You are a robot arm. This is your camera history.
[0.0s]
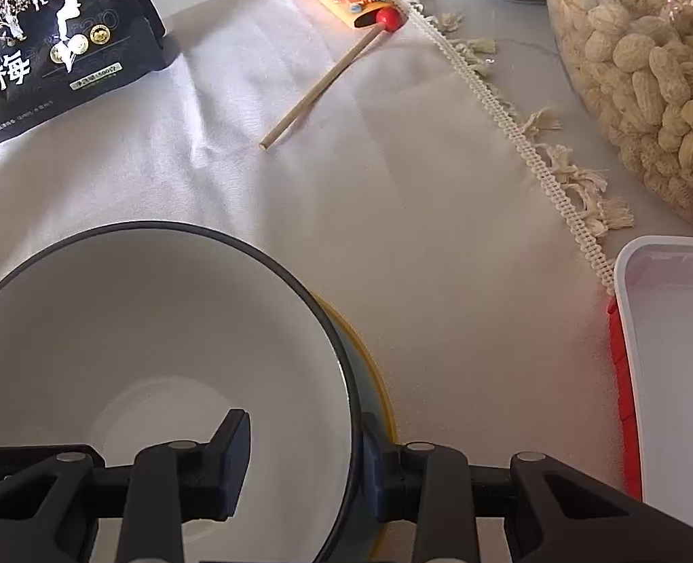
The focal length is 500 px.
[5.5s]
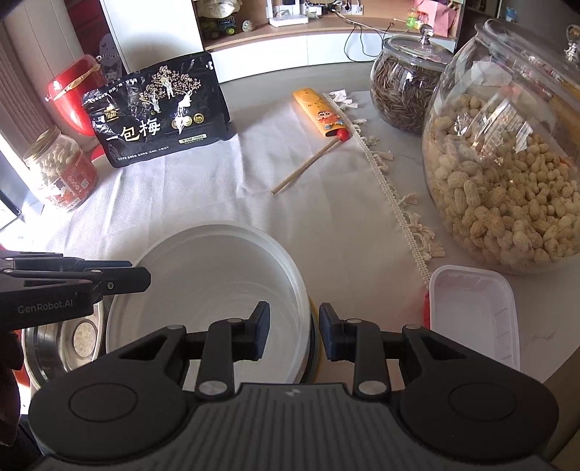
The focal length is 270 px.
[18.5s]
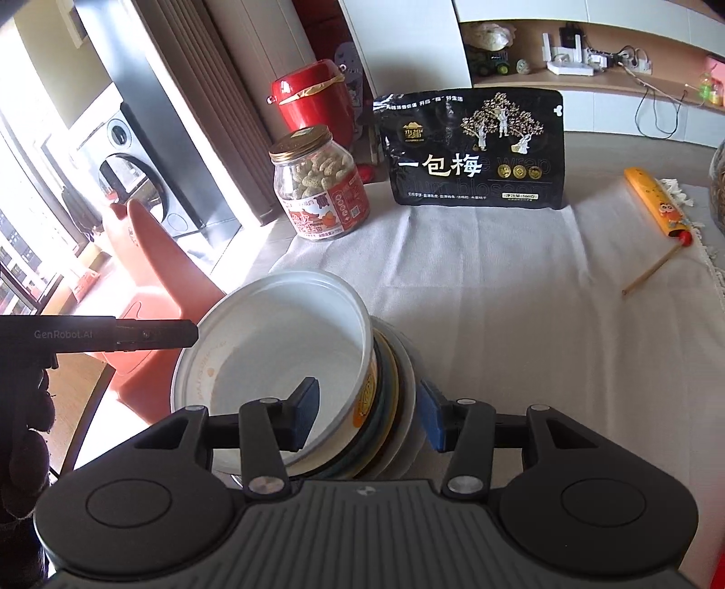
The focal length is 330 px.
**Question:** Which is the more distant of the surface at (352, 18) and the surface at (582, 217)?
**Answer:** the surface at (352, 18)

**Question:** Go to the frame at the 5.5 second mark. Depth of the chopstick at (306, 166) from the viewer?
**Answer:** 37.4 cm

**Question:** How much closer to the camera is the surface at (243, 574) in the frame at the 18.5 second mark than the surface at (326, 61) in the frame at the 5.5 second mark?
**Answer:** 137.0 cm

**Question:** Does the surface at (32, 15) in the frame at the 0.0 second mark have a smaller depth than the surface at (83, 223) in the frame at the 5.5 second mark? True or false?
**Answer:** true

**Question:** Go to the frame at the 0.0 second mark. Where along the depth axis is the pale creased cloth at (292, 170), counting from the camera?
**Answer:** 31.1 cm

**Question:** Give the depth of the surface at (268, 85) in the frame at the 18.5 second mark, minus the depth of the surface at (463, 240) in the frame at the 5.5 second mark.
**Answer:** 97.0 cm

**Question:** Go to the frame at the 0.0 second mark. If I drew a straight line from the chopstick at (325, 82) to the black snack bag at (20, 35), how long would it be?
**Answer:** 25.9 cm

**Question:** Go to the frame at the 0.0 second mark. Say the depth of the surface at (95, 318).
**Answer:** 16.1 cm

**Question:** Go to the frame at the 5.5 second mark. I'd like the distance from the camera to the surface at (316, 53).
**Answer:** 134.1 cm

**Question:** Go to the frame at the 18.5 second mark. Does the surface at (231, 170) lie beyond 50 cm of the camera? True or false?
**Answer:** true

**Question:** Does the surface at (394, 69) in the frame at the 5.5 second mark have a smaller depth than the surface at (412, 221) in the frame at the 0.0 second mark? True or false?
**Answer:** false

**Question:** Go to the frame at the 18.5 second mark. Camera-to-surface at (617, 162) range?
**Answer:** 104.9 cm

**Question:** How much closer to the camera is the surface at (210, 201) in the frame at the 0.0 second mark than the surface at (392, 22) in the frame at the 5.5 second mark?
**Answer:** 99.7 cm

